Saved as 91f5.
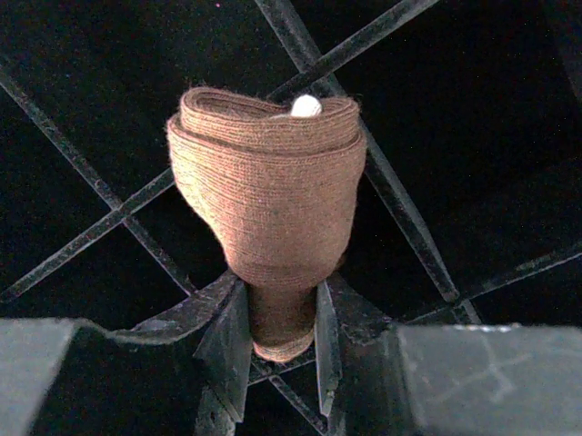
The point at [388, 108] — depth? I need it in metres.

0.14 metres.

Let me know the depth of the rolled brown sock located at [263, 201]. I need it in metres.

0.09 metres.

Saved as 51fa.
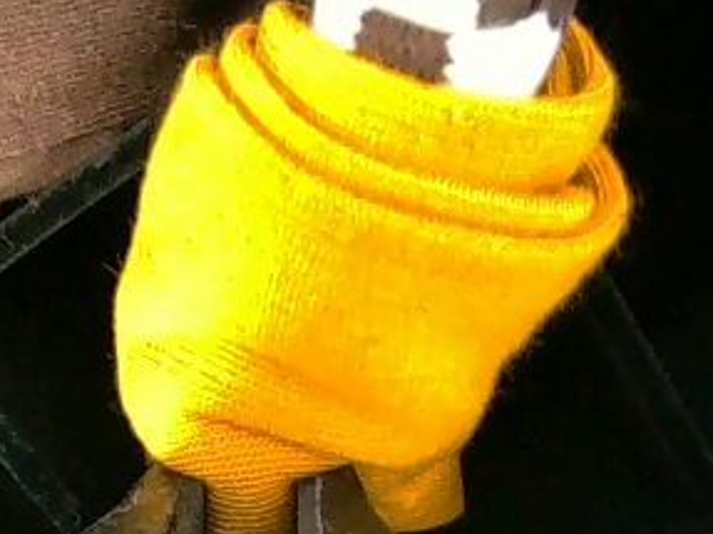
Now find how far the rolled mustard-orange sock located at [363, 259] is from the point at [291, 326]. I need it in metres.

0.01 metres.

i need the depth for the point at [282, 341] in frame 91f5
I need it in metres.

0.12 metres.

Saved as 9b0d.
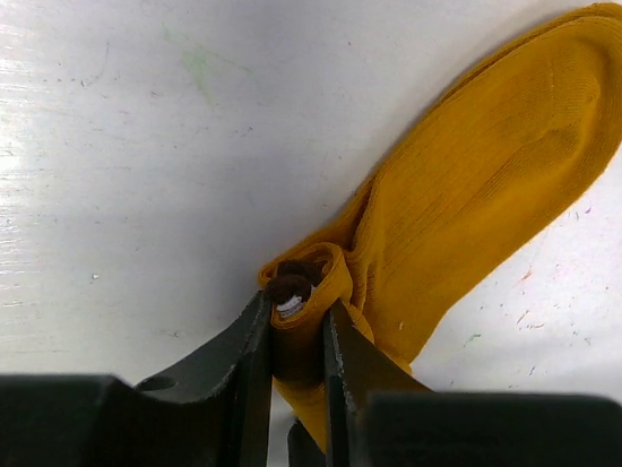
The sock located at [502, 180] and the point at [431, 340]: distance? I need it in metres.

0.08 metres.

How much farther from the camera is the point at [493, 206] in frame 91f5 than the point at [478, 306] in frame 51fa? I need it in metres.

0.04 metres.

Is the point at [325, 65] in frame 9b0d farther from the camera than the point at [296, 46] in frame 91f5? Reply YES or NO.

YES.

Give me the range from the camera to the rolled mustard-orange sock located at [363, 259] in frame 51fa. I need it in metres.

0.10 metres.

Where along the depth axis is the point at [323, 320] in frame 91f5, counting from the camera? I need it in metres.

0.08 metres.

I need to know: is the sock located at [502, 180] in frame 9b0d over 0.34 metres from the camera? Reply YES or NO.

NO.

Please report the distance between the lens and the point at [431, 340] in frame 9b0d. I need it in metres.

0.20 metres.

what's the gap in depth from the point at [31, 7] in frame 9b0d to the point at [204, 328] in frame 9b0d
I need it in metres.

0.05 metres.

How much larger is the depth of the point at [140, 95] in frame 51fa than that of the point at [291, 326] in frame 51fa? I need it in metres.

0.03 metres.

